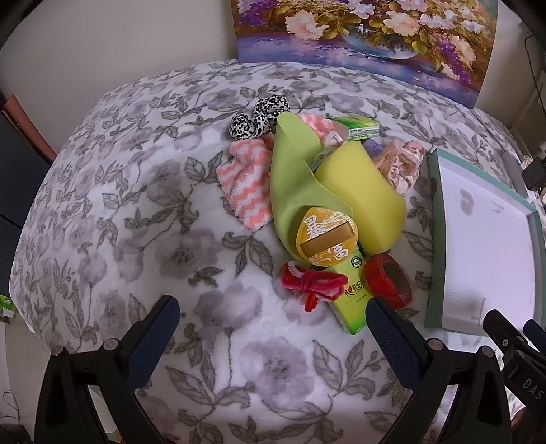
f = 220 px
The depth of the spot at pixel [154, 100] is 15 inches.
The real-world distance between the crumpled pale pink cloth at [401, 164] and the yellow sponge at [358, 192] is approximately 3 inches.
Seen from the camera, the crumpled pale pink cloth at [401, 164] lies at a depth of 8 inches.
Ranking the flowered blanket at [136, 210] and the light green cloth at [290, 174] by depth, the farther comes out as the flowered blanket.
